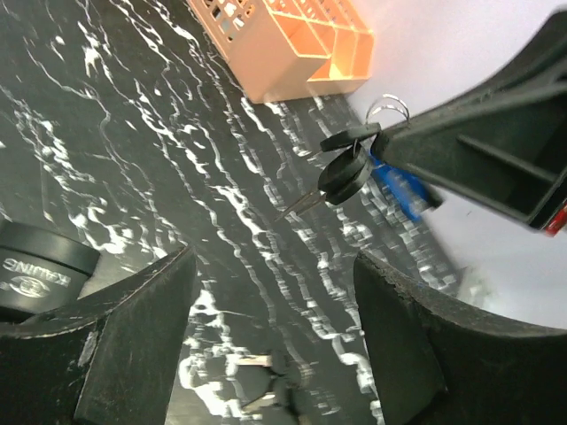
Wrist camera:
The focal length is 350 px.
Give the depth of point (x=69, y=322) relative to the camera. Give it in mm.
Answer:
Around 70 mm
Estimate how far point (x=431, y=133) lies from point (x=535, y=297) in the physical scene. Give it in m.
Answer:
Around 0.666 m
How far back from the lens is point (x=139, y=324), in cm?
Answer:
Around 9.0 cm
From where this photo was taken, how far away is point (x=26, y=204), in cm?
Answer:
Around 22.9 cm
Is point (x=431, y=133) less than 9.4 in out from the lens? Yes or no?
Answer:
Yes
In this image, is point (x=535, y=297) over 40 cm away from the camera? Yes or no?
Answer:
Yes
